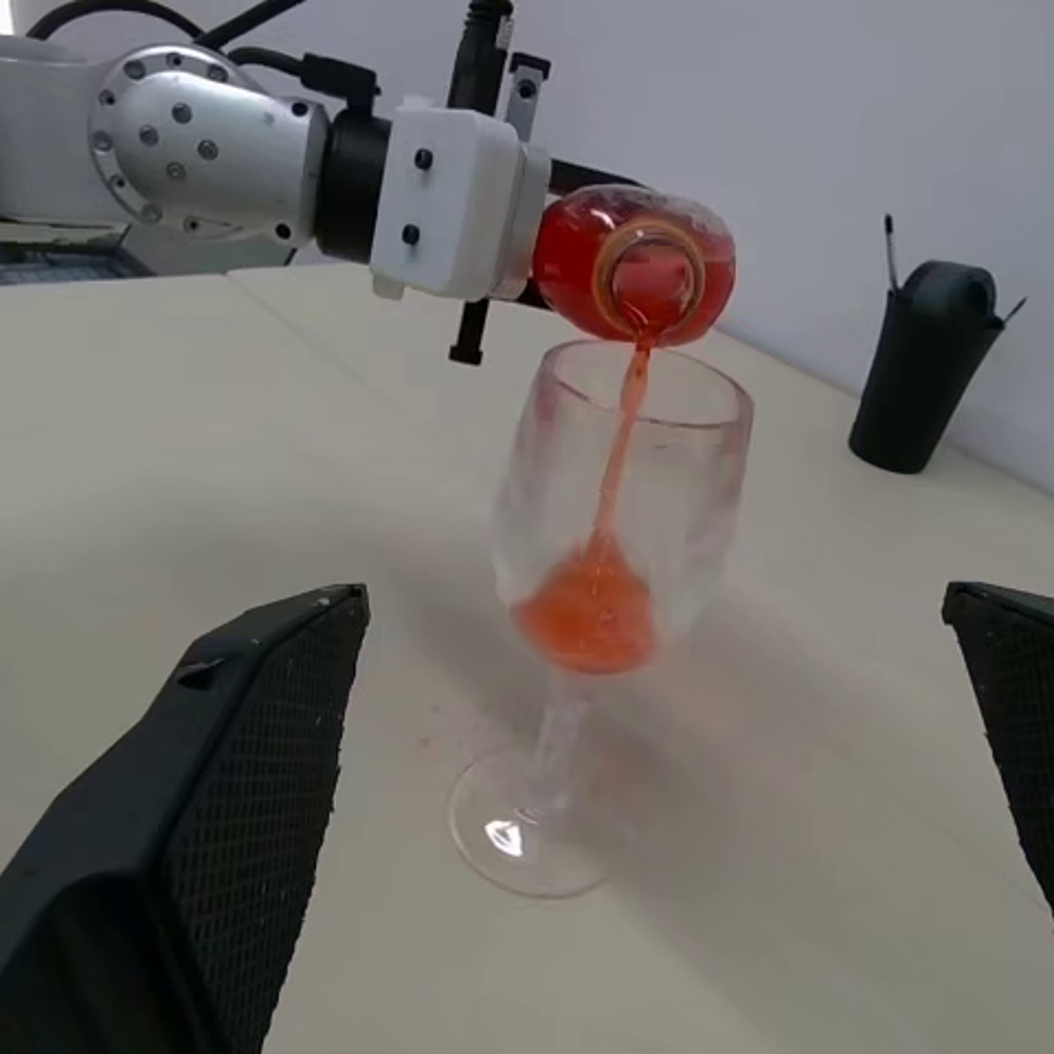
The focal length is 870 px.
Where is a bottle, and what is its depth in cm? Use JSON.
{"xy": [635, 262], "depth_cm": 24.0}
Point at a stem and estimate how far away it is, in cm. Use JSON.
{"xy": [552, 763], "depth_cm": 31.3}
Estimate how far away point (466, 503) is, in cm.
48.6
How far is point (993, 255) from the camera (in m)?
0.625
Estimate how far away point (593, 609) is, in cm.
24.8
